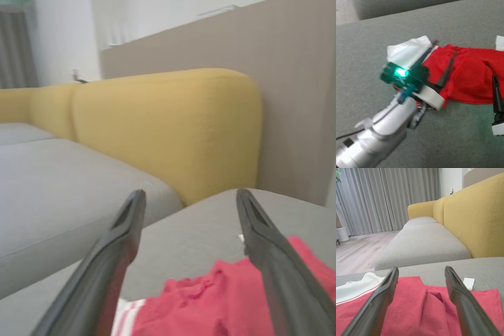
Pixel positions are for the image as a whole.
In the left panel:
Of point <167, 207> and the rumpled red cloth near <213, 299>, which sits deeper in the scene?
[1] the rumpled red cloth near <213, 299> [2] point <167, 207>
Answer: [2] point <167, 207>
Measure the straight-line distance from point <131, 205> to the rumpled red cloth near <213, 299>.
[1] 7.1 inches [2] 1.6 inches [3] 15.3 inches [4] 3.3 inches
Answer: [1] 7.1 inches
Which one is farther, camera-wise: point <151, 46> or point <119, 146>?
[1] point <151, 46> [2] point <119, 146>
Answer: [1] point <151, 46>
